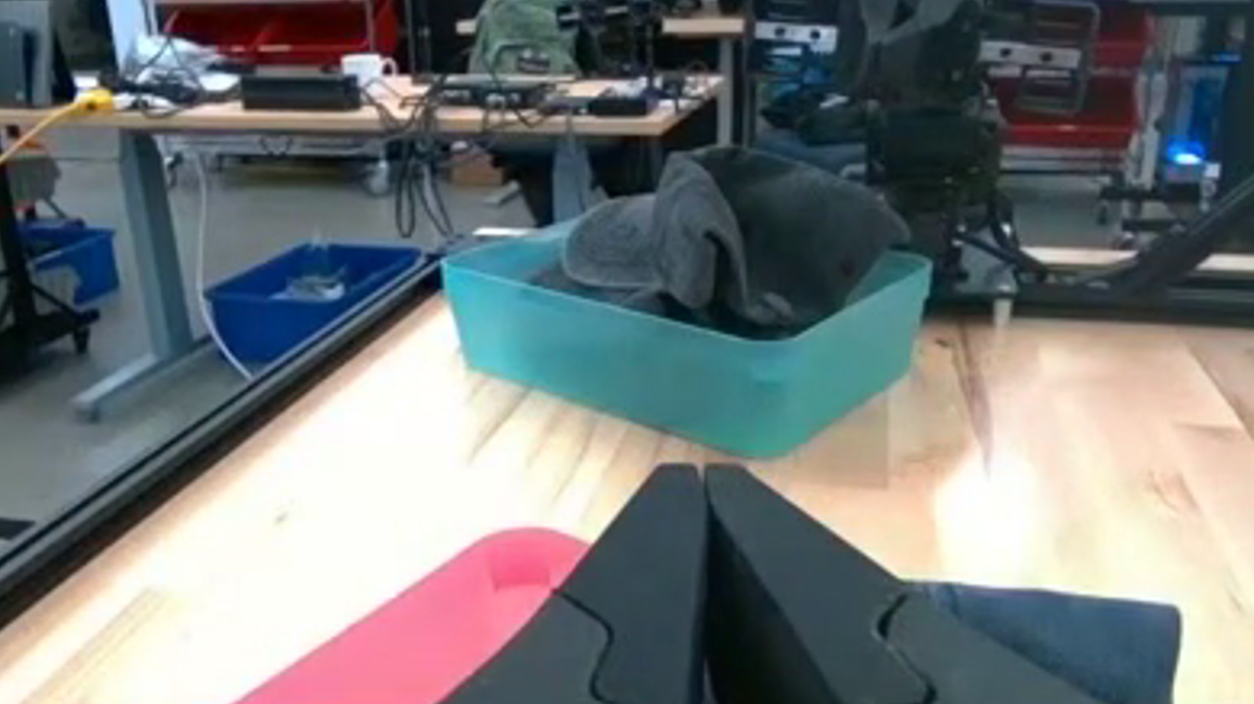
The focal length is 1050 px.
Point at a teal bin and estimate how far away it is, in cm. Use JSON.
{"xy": [741, 393], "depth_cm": 52.3}
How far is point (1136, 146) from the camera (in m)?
3.451
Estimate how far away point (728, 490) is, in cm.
9.8
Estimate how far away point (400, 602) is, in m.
0.315
